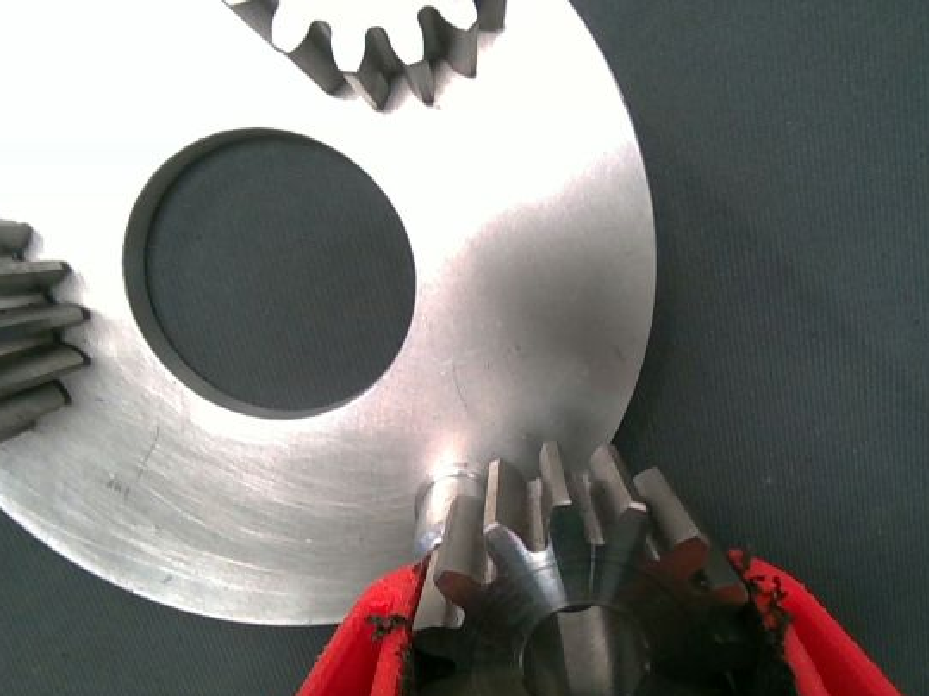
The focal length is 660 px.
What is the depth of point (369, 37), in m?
0.088
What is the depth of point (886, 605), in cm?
15.3
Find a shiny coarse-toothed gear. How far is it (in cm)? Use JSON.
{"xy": [590, 610], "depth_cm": 8.1}
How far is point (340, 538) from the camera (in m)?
0.131
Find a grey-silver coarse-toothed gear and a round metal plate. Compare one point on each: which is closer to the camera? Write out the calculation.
Grey-silver coarse-toothed gear: pixel (12, 357), depth ~ 10.5 cm
Round metal plate: pixel (216, 507), depth ~ 12.8 cm
Depths: 10.5 < 12.8
Answer: grey-silver coarse-toothed gear
